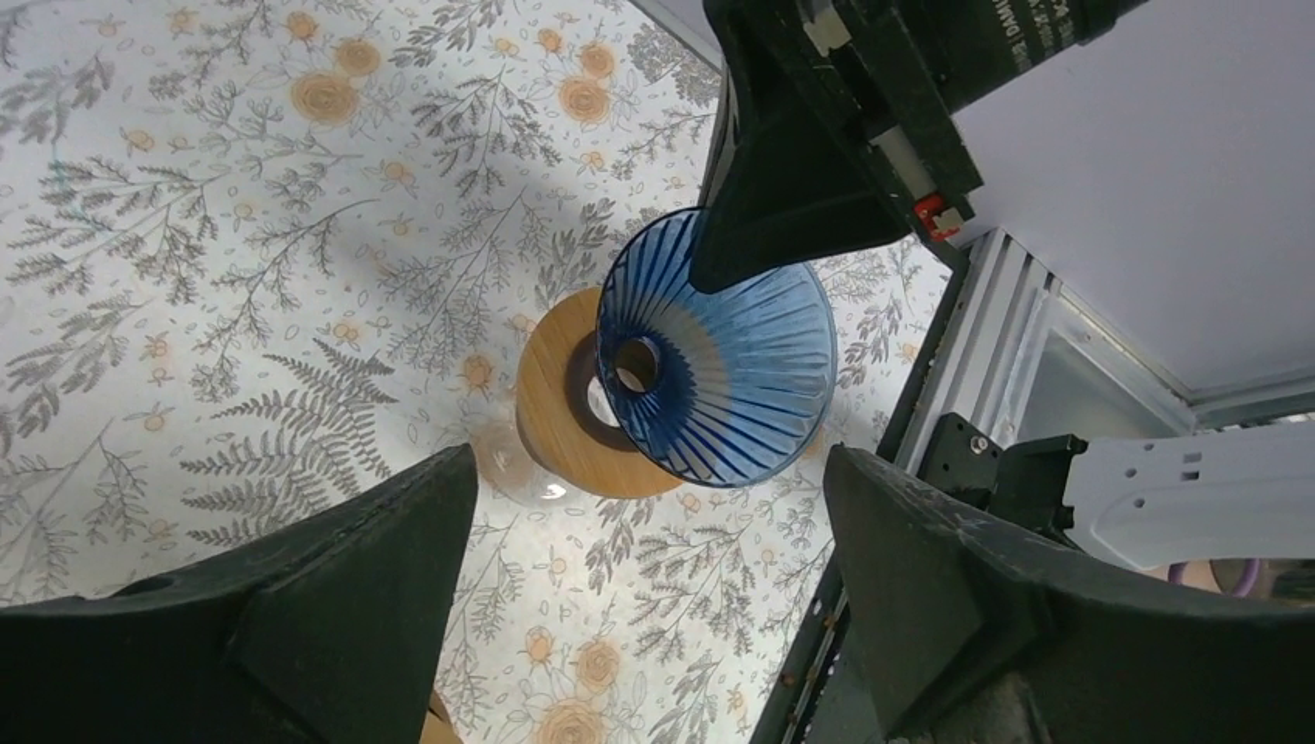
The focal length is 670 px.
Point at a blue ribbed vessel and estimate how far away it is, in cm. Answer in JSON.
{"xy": [714, 360], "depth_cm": 26.7}
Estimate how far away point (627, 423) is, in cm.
20.9
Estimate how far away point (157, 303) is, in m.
0.37
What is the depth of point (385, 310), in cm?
41.8
